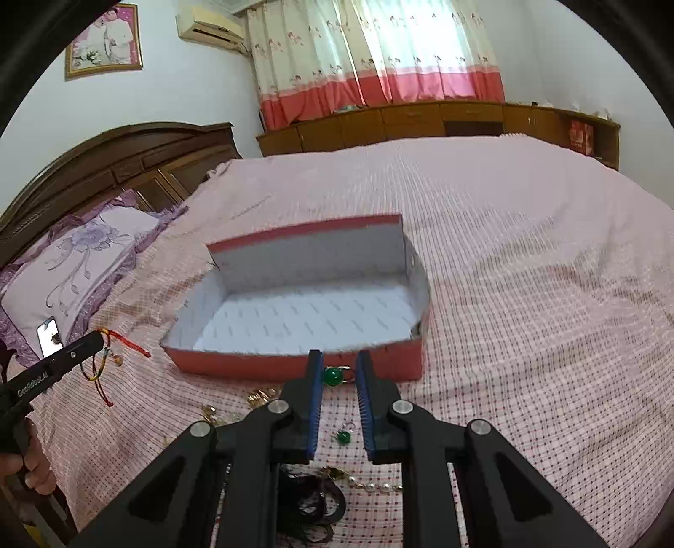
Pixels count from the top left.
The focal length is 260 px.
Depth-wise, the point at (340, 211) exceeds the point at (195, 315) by 217 mm.
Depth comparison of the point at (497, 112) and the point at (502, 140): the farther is the point at (497, 112).
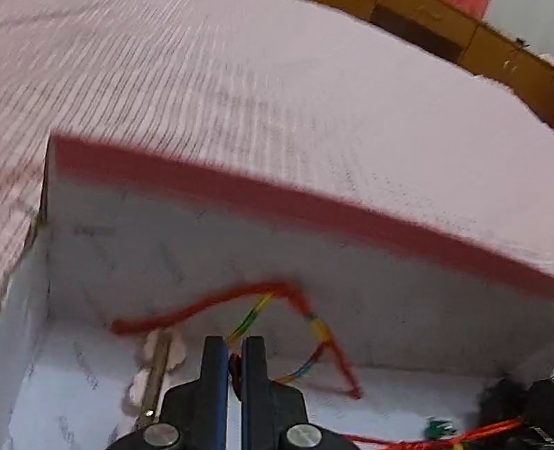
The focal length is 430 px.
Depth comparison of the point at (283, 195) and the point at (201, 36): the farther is the point at (201, 36).
